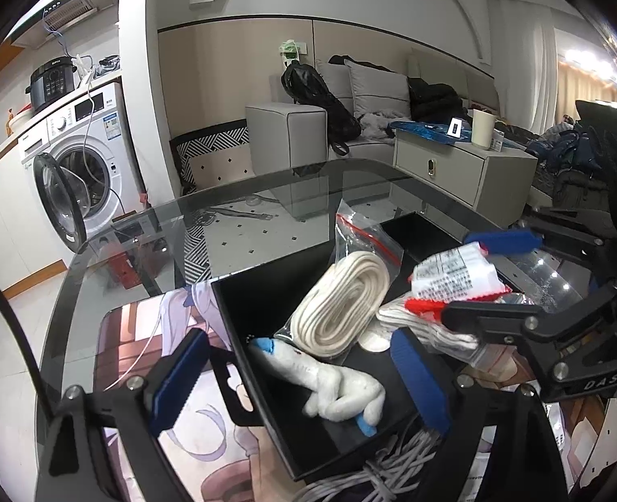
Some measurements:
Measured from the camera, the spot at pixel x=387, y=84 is 124.7 centimetres away.
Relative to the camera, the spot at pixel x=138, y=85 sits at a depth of 69.2 centimetres.
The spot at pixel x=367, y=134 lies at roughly 113.2 centimetres from the camera.
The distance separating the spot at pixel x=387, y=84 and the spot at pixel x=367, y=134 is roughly 51.3 centimetres.
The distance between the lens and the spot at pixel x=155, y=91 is 84.9 centimetres.
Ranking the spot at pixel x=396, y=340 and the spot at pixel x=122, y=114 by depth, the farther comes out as the spot at pixel x=122, y=114.
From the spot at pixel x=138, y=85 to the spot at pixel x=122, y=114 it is 14.4 centimetres.
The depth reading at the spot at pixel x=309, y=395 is 14.8 centimetres.
